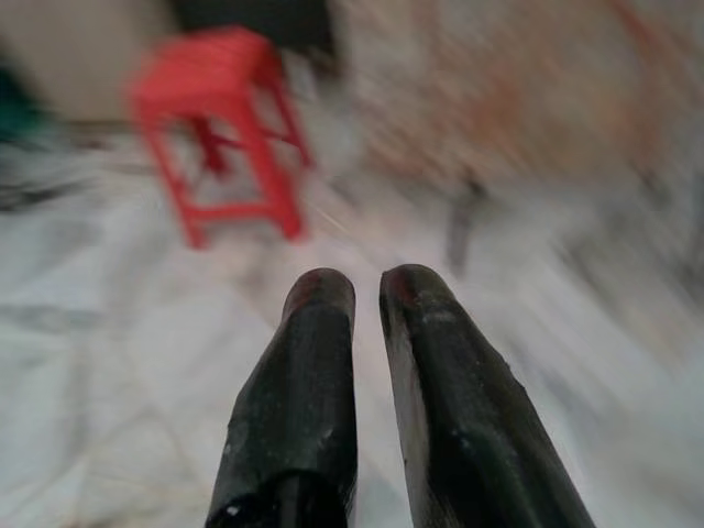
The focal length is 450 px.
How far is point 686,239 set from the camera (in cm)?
94.2

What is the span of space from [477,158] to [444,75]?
177mm

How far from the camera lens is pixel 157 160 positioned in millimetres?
1018

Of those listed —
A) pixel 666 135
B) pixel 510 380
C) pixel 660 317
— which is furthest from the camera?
pixel 660 317

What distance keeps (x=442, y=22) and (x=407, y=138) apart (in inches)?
8.64

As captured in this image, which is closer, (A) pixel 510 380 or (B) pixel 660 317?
(A) pixel 510 380

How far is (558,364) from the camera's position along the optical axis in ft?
2.73

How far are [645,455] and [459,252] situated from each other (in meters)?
0.52

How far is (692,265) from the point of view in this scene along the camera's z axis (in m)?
0.90

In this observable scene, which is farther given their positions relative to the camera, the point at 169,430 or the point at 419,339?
the point at 169,430

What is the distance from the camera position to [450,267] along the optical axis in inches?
39.83

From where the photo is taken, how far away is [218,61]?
3.020 ft

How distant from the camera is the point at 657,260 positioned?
3.030 feet

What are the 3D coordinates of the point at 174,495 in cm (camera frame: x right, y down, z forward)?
(-31.7, 43.6, 79.7)

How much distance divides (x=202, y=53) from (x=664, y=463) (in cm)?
118.5

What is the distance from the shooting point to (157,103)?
91.3cm

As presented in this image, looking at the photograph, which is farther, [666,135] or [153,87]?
[153,87]

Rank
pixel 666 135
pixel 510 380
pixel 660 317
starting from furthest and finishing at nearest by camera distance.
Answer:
pixel 660 317 > pixel 666 135 > pixel 510 380

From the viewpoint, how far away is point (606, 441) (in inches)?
29.92

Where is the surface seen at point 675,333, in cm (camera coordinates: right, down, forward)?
(62.1, 14.9, 83.1)

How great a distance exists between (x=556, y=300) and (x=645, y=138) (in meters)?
0.34

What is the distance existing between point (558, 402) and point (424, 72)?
634 millimetres

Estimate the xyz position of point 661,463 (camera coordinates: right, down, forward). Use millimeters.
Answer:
(527, 352, 738)
